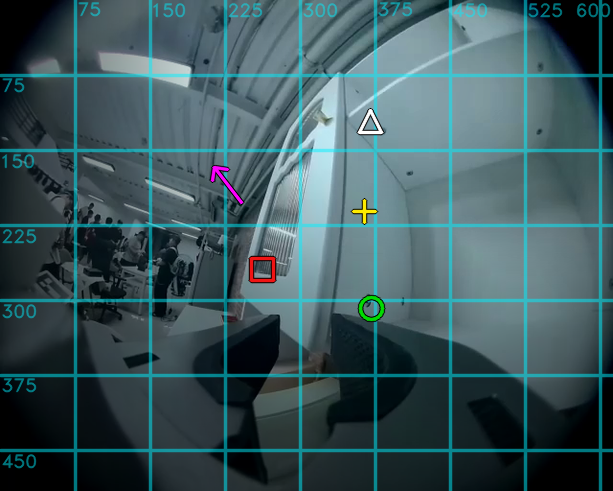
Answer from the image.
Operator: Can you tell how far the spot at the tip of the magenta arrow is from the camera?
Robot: Roughly 84.3 in.
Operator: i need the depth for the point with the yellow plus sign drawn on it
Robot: Looks like 6.5 in.
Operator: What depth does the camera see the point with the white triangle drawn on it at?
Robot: About 7.4 in.
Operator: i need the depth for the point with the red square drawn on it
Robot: Its depth is about 10.3 in.
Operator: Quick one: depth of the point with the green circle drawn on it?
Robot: 5.9 in, roughly.
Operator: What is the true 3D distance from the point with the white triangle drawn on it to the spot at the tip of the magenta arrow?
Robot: About 110.3 in, straight-line.
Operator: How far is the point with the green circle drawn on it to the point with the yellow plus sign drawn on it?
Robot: Roughly 4.5 in in a straight line.
